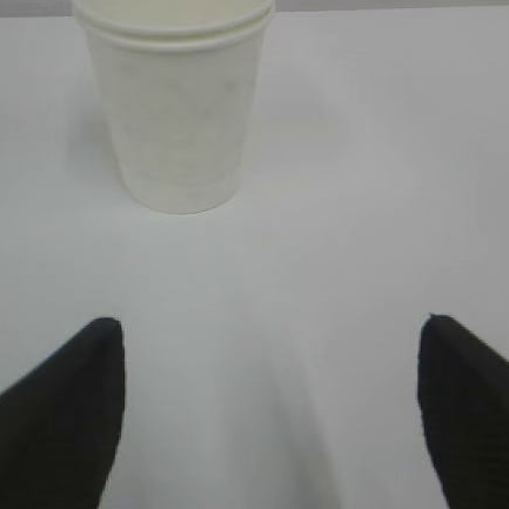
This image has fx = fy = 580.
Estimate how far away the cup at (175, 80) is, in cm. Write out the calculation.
Real size ~ 6.2 cm
Edge pixels: (92, 62), (252, 97)
Apparent size = sqrt((252 - 92)**2 + (97 - 62)**2) = 164 px
Distance from the camera = focal length * real size / apparent size = 580 * 6.2 / 164 = 21.9 cm
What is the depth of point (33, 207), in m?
0.251
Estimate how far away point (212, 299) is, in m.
0.219
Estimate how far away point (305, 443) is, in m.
0.177
